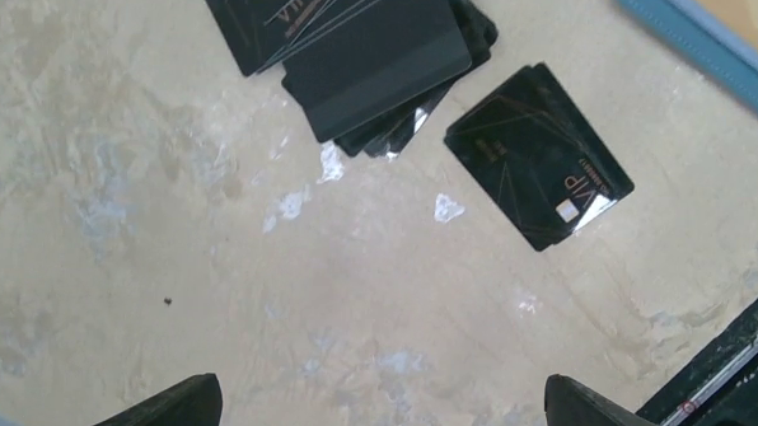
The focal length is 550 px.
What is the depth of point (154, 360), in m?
0.386
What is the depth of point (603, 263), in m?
0.315
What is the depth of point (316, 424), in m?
0.395
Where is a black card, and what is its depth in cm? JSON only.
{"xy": [525, 143], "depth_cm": 28.7}
